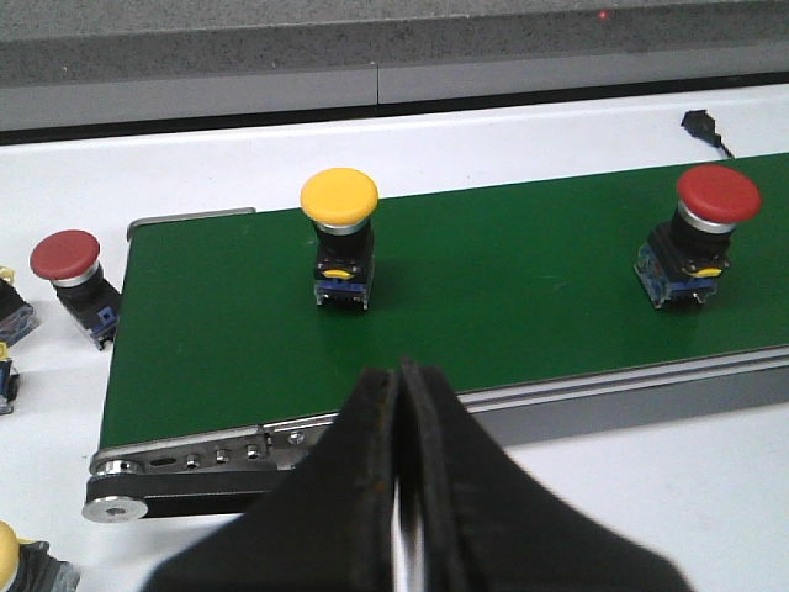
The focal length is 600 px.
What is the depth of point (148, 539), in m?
0.325
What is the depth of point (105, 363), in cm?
39.4
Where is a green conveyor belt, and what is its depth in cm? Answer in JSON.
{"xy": [508, 284], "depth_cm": 35.2}
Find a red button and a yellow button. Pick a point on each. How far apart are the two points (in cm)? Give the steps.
Red button: pixel (719, 194), depth ≈ 29.5 cm
Yellow button: pixel (340, 196), depth ≈ 28.3 cm
Gap in the image plane ≈ 18.3 cm
Depth gap = 29.5 − 28.3 = 1.2 cm
Total distance = √(gap in the image plane² + depth gap²) = √(18.3² + 1.2²) = 18.3 cm
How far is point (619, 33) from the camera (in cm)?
53.5
